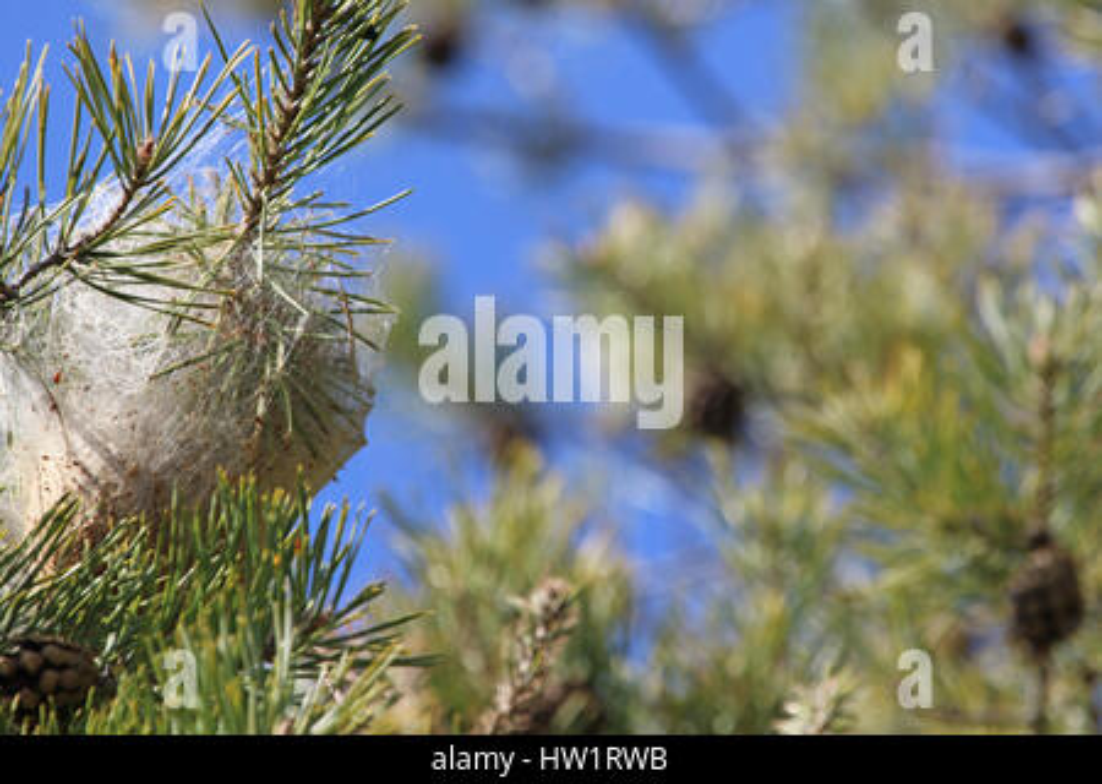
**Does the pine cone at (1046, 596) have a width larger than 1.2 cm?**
yes

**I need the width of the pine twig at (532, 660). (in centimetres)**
1.3 cm

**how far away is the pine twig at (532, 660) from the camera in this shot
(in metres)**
0.758 m

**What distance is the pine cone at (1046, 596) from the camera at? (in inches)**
34.0 in

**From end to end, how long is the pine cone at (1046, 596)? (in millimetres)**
51 mm

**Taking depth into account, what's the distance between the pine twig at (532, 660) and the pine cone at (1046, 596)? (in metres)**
0.236 m

